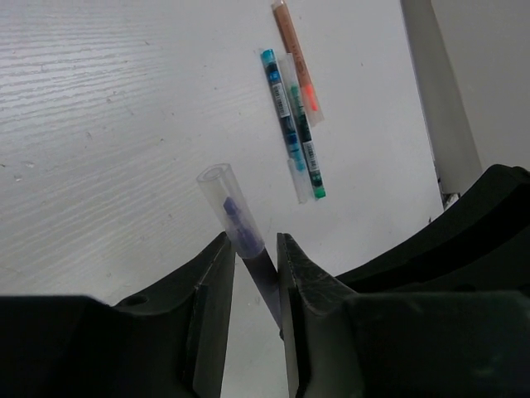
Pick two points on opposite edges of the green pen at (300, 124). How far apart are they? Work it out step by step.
Actual size ≈ 14.0 cm
Endpoints: (285, 56), (318, 198)
Size in pixels = √((318 − 285)² + (198 − 56)²) = 146 px
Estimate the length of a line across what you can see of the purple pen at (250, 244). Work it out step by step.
Actual size ≈ 1.2 cm
Endpoints: (236, 251), (262, 239)
Size in pixels = √((262 − 236)² + (251 − 239)²) = 29 px
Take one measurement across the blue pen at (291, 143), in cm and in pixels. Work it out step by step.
Actual size ≈ 13.7 cm
Endpoints: (267, 49), (305, 194)
Size in pixels = √((305 − 267)² + (194 − 49)²) = 150 px
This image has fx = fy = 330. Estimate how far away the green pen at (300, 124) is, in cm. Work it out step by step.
Depth = focal length × actual size ÷ size in pixels = 330 × 14.0 ÷ 146 = 31.6 cm
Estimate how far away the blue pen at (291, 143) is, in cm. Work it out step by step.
Depth = focal length × actual size ÷ size in pixels = 330 × 13.7 ÷ 150 = 30.1 cm
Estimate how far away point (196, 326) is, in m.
0.074
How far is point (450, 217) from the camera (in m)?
0.144
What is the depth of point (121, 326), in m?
0.044
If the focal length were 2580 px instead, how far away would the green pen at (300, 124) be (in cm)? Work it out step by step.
Depth = focal length × actual size ÷ size in pixels = 2580 × 14.0 ÷ 146 = 247.4 cm
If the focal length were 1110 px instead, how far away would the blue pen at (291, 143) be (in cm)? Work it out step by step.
Depth = focal length × actual size ÷ size in pixels = 1110 × 13.7 ÷ 150 = 101.4 cm
